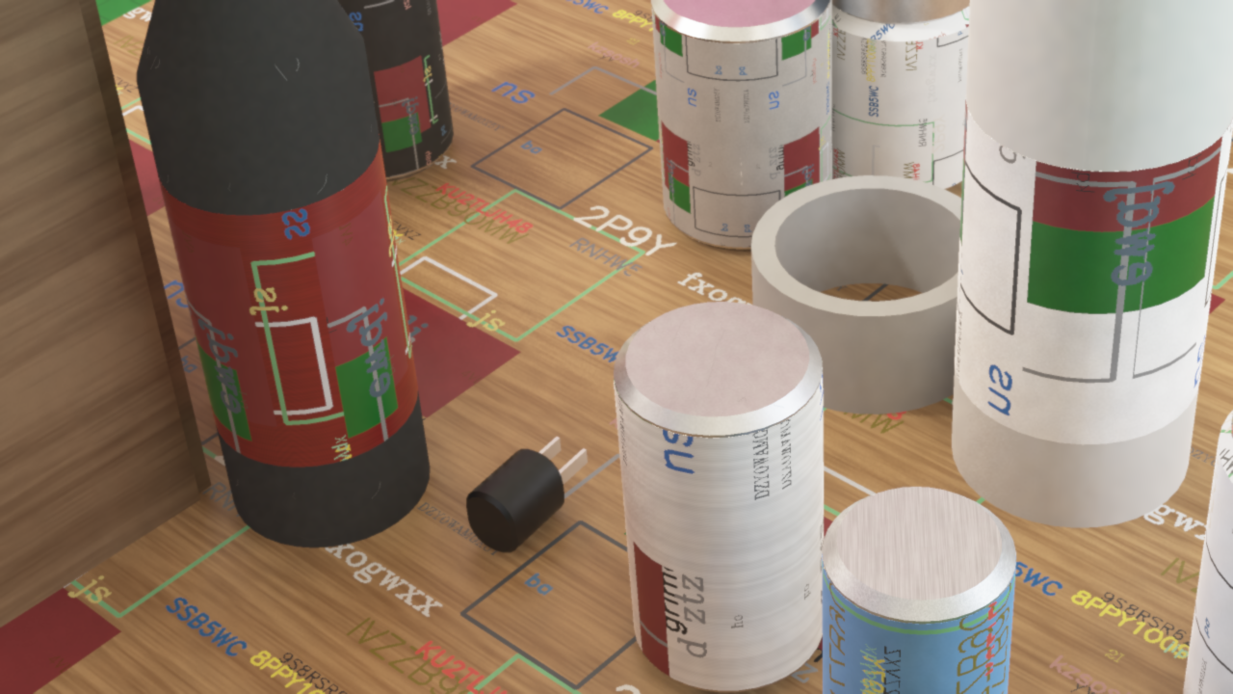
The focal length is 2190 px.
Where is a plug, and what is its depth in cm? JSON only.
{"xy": [520, 496], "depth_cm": 79.0}
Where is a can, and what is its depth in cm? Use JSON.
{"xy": [722, 493], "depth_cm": 68.1}
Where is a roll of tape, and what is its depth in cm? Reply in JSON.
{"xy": [867, 250], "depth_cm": 90.6}
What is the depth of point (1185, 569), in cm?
77.4
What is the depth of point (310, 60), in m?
0.70
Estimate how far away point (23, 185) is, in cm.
71.7
